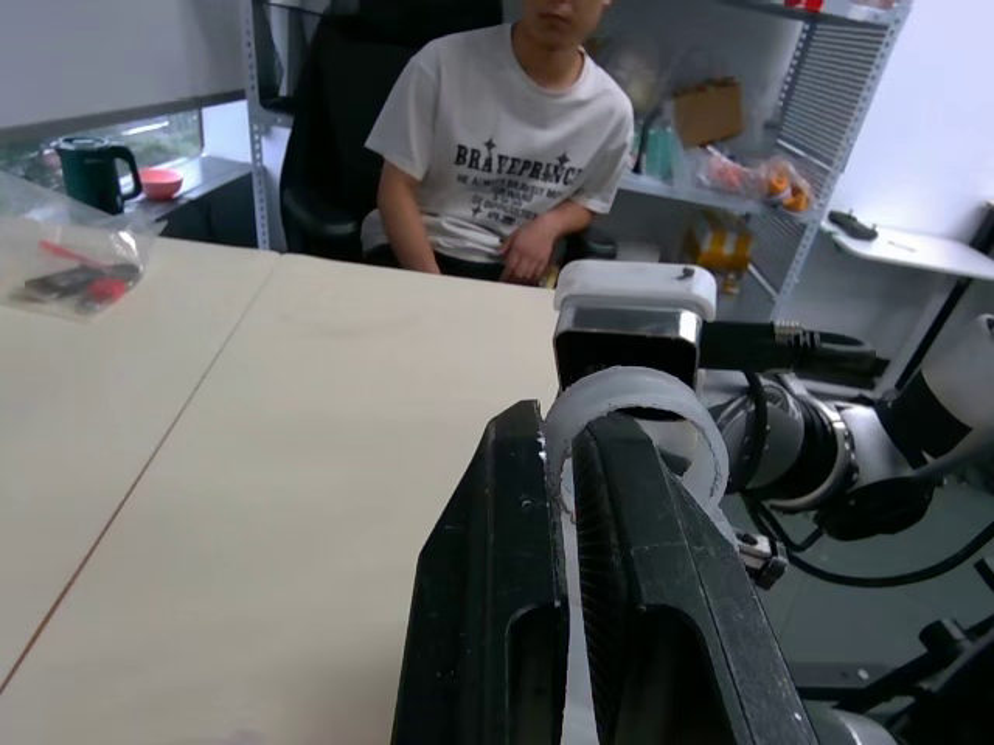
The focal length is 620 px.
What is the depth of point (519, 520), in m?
0.067
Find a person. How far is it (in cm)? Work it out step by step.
Location: (514, 138)
Endpoints: (367, 142), (631, 142)
Size in the image = 631 - 367 = 264 px
Actual size: about 49.1 cm
Depth = focal length * actual size / size in the image = 620 * 49.1 / 264 = 115.3 cm
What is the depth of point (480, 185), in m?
1.123
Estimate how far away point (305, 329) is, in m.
0.561
